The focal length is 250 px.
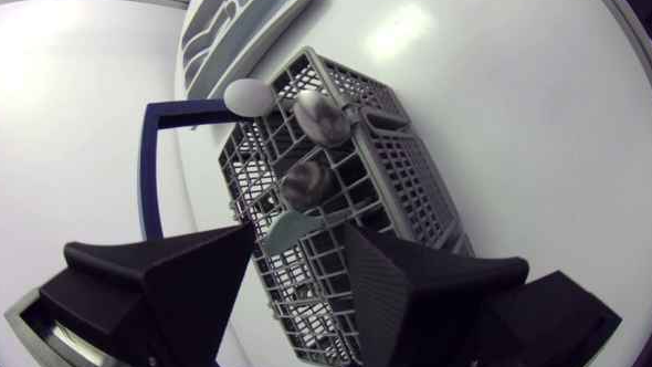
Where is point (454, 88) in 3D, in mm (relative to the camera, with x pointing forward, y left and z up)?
(195, -119, 83)

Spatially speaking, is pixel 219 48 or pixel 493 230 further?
pixel 219 48

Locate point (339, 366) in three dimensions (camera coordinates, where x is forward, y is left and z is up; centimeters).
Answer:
(15.7, -1.3, -14.3)

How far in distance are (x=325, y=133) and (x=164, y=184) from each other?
2.189 feet

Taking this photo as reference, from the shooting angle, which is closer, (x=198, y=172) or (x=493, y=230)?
(x=493, y=230)

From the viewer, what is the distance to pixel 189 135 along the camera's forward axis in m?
0.592

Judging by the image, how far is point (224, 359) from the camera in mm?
513

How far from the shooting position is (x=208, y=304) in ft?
0.230

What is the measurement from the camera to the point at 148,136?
116 millimetres

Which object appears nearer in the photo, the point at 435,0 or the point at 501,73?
the point at 501,73

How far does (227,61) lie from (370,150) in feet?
1.327

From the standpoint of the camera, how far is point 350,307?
150 millimetres

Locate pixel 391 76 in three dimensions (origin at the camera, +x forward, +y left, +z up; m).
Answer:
(0.233, -0.068, 0.107)

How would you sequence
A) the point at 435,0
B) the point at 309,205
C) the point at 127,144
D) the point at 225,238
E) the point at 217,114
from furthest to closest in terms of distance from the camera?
the point at 127,144 → the point at 435,0 → the point at 217,114 → the point at 309,205 → the point at 225,238

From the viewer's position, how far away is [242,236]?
100 mm

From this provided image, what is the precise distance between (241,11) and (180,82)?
1.486 ft

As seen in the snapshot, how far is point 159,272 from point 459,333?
70mm

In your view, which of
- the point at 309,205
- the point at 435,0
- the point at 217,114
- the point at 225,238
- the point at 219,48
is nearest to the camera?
the point at 225,238

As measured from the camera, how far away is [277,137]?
175 mm

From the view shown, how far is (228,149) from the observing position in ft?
0.723

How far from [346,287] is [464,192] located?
136mm

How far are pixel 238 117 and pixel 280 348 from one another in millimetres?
471

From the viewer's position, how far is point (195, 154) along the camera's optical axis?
22.61 inches
